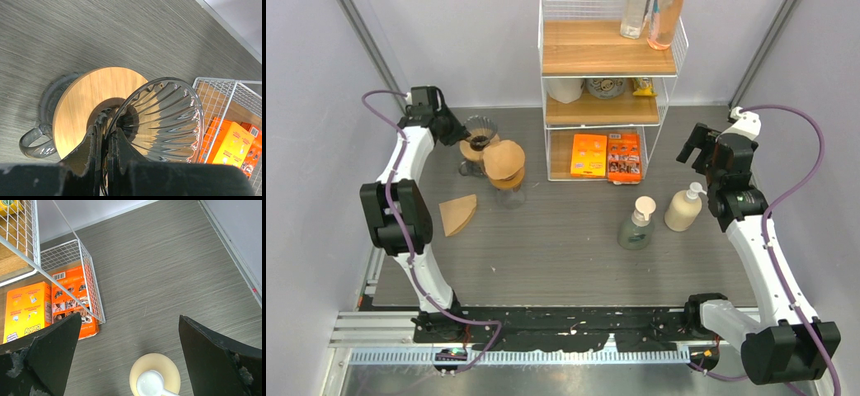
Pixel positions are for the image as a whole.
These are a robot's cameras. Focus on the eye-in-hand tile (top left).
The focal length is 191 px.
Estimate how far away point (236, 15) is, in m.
0.371
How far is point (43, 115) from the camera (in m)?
0.257
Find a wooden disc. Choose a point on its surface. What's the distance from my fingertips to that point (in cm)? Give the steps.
Where the fingertips would meet: at (105, 129), depth: about 14.9 cm
Wooden disc: at (81, 106), depth: about 16.5 cm
Ahead = object depth - fingertip depth = 16.5 - 14.9 = 1.6 cm
Right of the fingertips: about -2.1 cm
Down from the fingertips: about -1.8 cm
Distance = sqrt(ahead^2 + right^2 + down^2) = sqrt(1.6^2 + (-2.1)^2 + (-1.8)^2) = 3.2 cm
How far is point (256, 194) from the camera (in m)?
0.030
